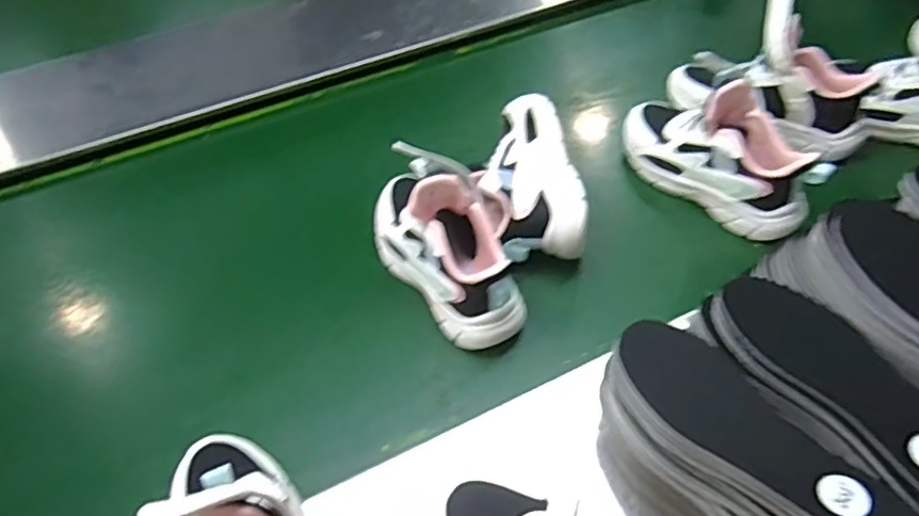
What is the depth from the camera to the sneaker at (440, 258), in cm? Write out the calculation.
Edge pixels: (390, 180), (520, 331)
Physical size parallel to the image plane ~ 19.2 cm
Size in pixels = sqrt((520 - 390)**2 + (331 - 180)**2) = 199 px
Focal length ~ 630 px
Distance from the camera = focal length * physical size / size in pixels = 630 * 19.2 / 199 = 60.8 cm
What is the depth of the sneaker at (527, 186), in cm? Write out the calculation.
Edge pixels: (513, 99), (573, 259)
Physical size parallel to the image plane ~ 18.9 cm
Size in pixels = sqrt((573 - 513)**2 + (259 - 99)**2) = 171 px
Distance from the camera = focal length * physical size / size in pixels = 630 * 18.9 / 171 = 69.6 cm
